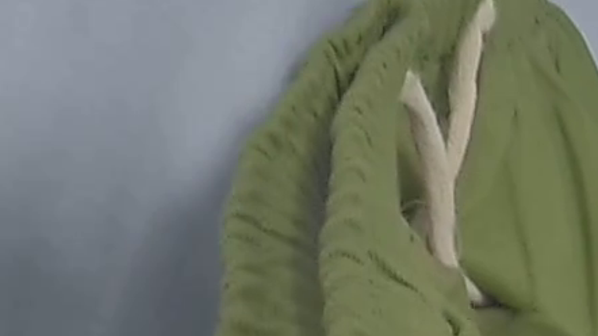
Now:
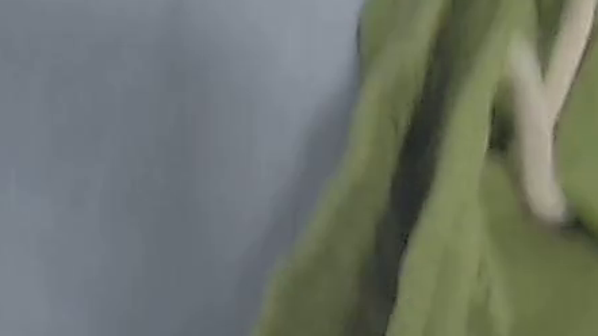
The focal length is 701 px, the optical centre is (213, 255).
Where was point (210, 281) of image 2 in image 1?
out of view
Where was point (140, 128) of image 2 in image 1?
out of view
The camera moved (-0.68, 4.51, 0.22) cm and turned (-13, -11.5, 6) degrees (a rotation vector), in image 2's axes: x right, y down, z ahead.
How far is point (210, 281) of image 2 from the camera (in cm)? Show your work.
Same point in image 1: out of view, so can't triangulate
Depth by eye ≈ 14.0 cm
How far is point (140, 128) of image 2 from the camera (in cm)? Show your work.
Same point in image 1: out of view, so can't triangulate
Depth by eye ≈ 13.0 cm
